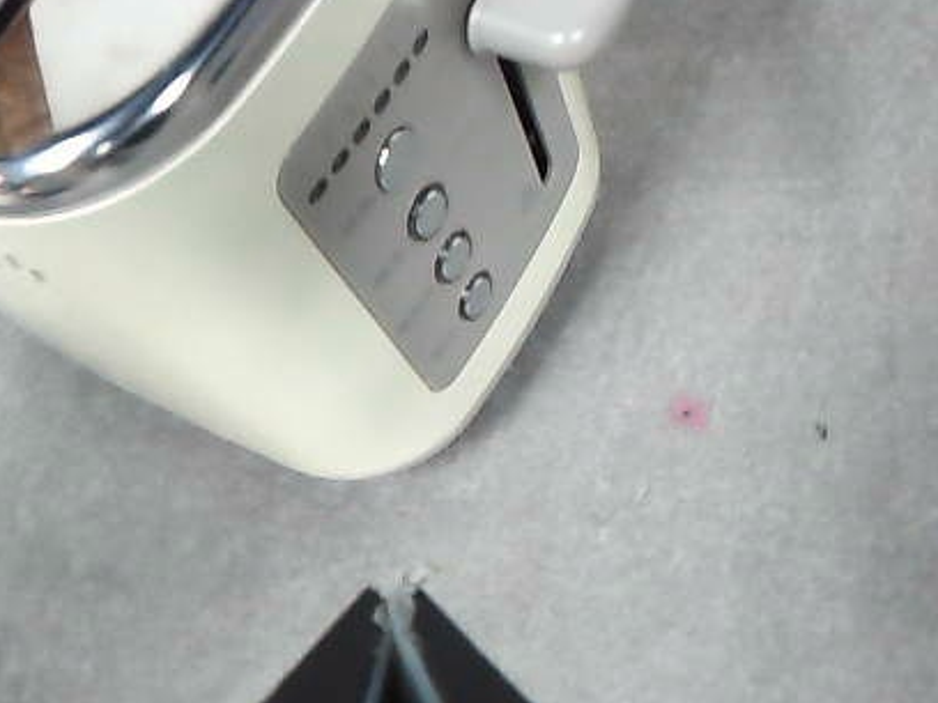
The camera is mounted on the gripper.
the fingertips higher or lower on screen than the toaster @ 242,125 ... lower
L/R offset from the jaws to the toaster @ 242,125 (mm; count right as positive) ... -29
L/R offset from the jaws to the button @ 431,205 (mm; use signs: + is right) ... 5
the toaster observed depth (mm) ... 183
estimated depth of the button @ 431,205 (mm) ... 238
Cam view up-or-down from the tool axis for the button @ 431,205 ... up
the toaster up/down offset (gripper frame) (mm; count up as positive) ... 53
